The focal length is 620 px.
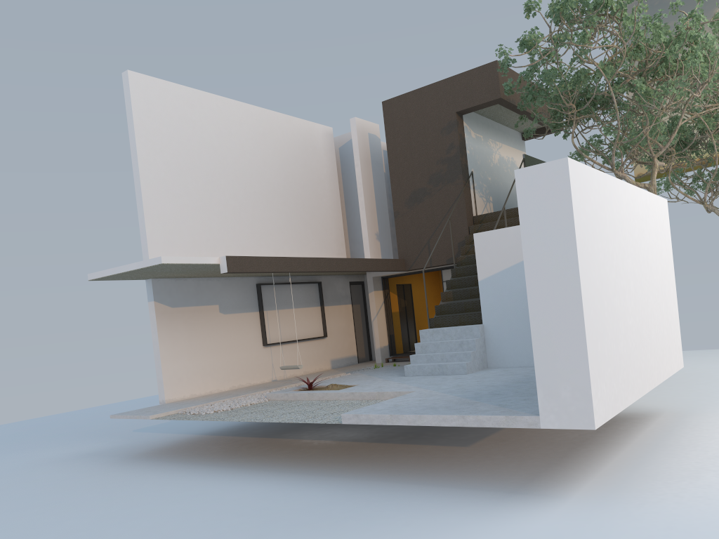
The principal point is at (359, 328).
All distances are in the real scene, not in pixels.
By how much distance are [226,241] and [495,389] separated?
6.69 metres

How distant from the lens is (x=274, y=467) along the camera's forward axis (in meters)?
8.06

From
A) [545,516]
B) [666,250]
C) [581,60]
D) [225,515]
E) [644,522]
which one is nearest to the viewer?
[644,522]

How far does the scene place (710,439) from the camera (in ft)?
23.3

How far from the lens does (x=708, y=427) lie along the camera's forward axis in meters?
7.72

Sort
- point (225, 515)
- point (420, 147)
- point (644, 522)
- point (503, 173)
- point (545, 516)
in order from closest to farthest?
1. point (644, 522)
2. point (545, 516)
3. point (225, 515)
4. point (420, 147)
5. point (503, 173)

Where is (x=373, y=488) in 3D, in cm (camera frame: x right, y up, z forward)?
(15, -171, 658)

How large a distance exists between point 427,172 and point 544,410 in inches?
336

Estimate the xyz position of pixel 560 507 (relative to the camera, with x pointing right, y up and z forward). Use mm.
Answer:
(1746, -1554, 5381)

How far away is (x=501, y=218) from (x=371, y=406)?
6.55 metres

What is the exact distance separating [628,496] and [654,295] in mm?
3064

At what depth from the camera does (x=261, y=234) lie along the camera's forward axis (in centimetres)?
1294

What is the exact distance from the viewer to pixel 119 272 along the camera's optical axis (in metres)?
9.45

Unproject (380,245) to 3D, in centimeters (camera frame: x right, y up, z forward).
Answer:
(52, 198, 1495)

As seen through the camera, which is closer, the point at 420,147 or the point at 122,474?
the point at 122,474

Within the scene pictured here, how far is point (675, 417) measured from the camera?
8445 mm

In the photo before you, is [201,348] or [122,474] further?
[201,348]

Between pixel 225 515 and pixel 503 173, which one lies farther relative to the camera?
pixel 503 173

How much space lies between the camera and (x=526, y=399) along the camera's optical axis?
21.8 feet

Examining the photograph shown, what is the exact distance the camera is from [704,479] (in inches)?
224

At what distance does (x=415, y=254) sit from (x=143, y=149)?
5.83m

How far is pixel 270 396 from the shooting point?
32.9ft

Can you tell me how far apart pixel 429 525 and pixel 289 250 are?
920 cm
